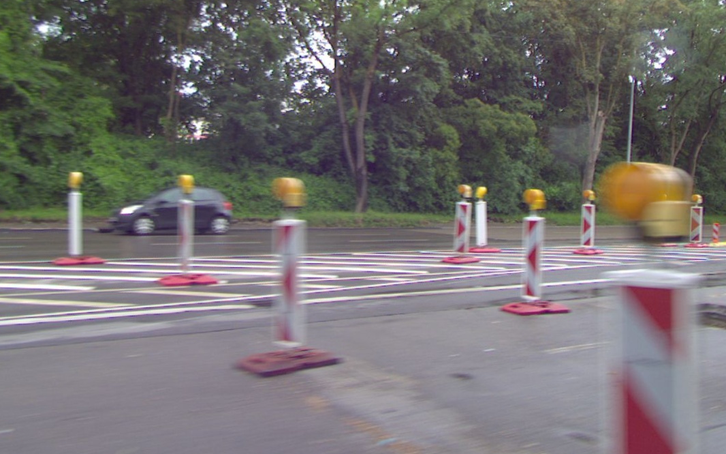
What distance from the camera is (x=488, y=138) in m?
34.3

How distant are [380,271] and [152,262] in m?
4.09

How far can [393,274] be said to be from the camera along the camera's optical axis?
38.8 feet

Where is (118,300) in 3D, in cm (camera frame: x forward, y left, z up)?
(834, 311, -90)

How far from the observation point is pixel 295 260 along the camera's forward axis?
234 inches

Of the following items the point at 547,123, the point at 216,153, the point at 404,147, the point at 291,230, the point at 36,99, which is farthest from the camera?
the point at 547,123

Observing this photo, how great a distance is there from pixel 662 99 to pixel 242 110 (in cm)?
3447

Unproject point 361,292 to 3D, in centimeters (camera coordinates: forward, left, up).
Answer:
(993, 4, -92)

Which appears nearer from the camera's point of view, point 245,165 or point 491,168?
point 245,165

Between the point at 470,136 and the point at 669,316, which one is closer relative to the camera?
the point at 669,316

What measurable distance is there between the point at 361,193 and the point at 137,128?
33.9ft

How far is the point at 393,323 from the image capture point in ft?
25.6

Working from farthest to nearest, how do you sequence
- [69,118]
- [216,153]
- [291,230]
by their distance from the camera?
[216,153] → [69,118] → [291,230]

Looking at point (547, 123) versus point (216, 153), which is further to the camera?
point (547, 123)

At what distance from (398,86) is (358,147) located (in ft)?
12.9

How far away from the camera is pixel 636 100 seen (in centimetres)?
4780

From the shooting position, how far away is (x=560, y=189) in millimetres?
37110

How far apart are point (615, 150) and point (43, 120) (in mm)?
33130

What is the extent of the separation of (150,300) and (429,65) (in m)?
23.6

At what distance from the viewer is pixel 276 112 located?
27729 mm

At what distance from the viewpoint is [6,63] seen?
21833 millimetres

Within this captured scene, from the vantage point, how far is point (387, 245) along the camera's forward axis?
1713 cm

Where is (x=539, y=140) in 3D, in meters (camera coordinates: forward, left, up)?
(39.73, -10.15, 4.87)
